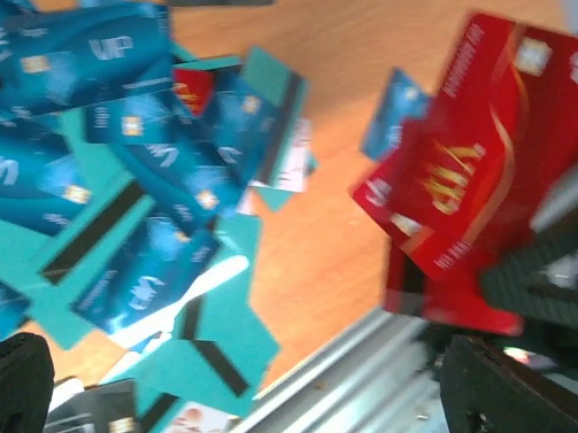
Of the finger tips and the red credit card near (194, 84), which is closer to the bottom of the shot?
The finger tips.
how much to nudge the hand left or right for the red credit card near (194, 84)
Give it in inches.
1.4 inches to the left.
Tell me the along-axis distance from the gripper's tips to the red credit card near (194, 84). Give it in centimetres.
21.5 centimetres.
